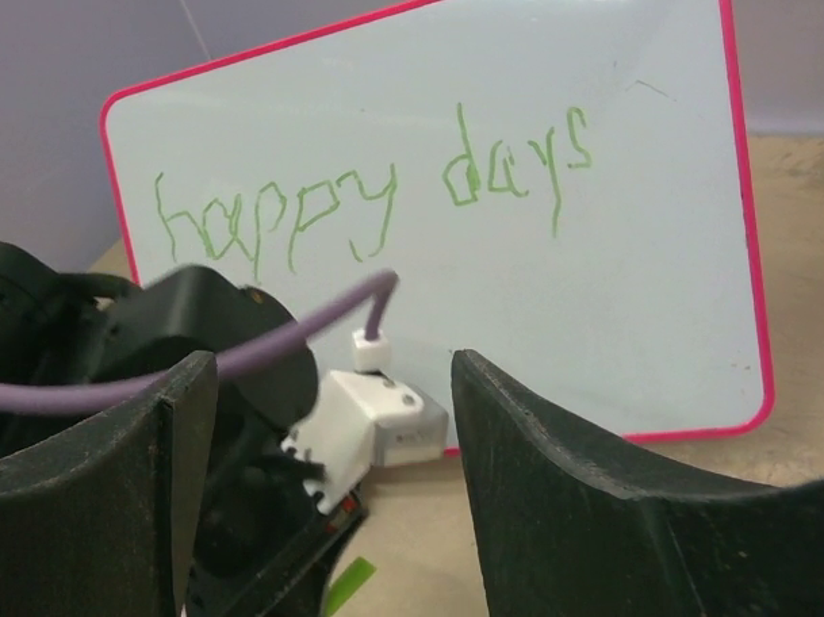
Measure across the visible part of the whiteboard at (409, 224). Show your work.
Physical size: about 41.5 cm
Edge pixels: (132, 256), (749, 187)
Apparent size = sqrt((749 - 132)^2 + (256 - 187)^2) = 621 px
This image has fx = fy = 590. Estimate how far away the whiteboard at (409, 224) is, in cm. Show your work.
Depth = focal length * physical size / apparent size = 590 * 41.5 / 621 = 39.4 cm
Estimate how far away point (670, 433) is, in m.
0.36
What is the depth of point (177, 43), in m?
0.90
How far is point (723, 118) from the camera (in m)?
0.33
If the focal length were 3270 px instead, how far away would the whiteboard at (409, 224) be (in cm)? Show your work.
Depth = focal length * physical size / apparent size = 3270 * 41.5 / 621 = 218.5 cm
